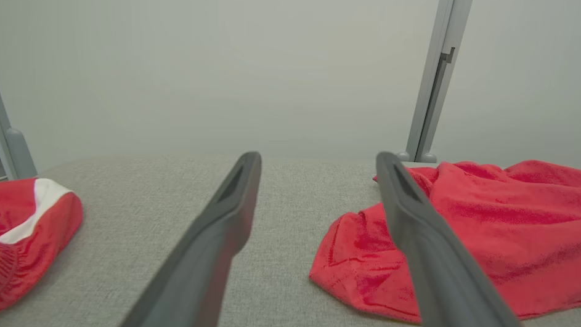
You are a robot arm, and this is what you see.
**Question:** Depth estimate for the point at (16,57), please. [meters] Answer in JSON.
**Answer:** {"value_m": 0.691}

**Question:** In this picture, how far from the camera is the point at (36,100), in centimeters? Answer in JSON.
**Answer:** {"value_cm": 74.2}

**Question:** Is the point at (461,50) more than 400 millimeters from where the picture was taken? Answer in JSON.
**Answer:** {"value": true}

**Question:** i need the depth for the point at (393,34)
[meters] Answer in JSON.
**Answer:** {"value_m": 0.599}

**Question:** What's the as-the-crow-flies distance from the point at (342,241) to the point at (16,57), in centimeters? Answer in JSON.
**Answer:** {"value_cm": 82.8}

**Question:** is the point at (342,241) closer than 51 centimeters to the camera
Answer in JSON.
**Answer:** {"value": true}

